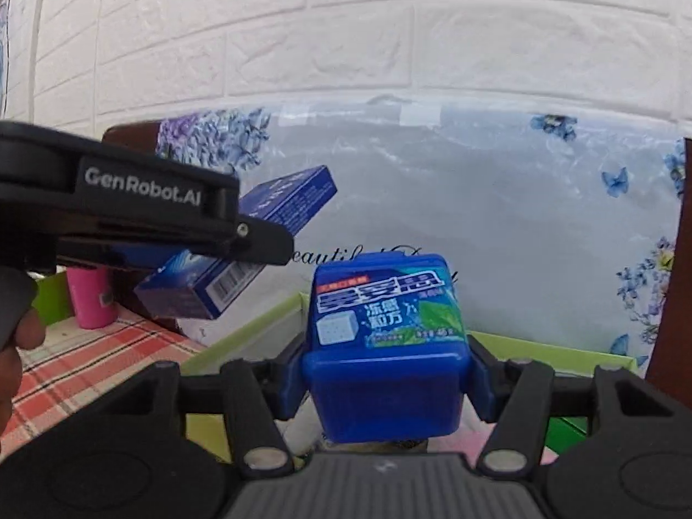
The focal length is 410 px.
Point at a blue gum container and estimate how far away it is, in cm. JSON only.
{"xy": [384, 348], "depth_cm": 11.2}
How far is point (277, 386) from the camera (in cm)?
9.6
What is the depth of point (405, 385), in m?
0.111
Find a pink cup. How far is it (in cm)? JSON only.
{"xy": [90, 299], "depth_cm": 43.4}
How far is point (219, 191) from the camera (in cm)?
10.9
